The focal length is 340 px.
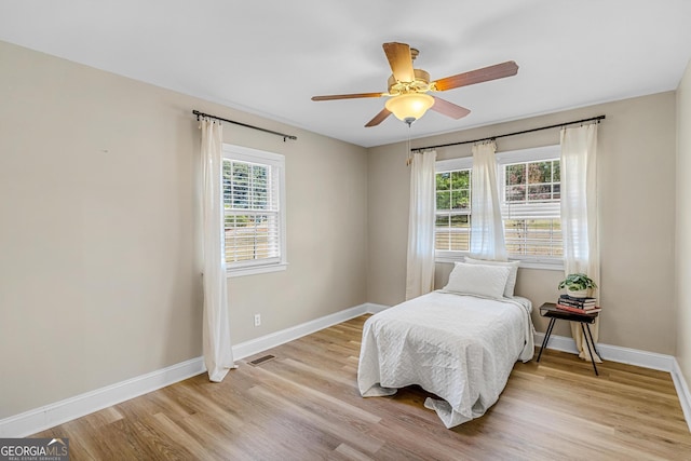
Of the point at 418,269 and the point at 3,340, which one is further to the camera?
the point at 418,269

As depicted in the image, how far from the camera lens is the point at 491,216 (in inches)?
157

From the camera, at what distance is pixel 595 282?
339 centimetres

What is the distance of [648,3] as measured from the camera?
188 centimetres

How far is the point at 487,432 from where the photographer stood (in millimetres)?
2260

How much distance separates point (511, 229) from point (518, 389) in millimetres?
1832

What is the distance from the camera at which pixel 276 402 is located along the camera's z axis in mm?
2682

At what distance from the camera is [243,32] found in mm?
2146

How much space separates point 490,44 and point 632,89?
5.87 feet

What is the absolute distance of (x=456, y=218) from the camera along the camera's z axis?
14.5ft

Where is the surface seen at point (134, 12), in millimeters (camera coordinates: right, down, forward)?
(-1193, -1233, 1934)

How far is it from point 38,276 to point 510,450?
3.27 metres

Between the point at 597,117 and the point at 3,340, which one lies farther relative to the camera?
the point at 597,117

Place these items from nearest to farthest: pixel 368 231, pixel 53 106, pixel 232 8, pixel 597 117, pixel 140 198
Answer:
1. pixel 232 8
2. pixel 53 106
3. pixel 140 198
4. pixel 597 117
5. pixel 368 231

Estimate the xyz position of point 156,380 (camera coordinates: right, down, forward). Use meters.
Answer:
(-1.61, 1.28, 2.91)

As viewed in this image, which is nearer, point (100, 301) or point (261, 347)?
point (100, 301)

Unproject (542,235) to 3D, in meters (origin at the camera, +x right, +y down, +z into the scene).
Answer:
(2.19, 0.06, 3.80)

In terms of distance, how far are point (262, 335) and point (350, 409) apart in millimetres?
1583

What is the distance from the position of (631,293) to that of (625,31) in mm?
2389

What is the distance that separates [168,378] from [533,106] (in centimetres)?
434

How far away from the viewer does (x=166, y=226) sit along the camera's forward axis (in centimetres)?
299

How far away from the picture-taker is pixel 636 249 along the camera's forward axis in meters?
3.26

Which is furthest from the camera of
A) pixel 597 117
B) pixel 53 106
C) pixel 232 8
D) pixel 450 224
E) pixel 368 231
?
pixel 368 231
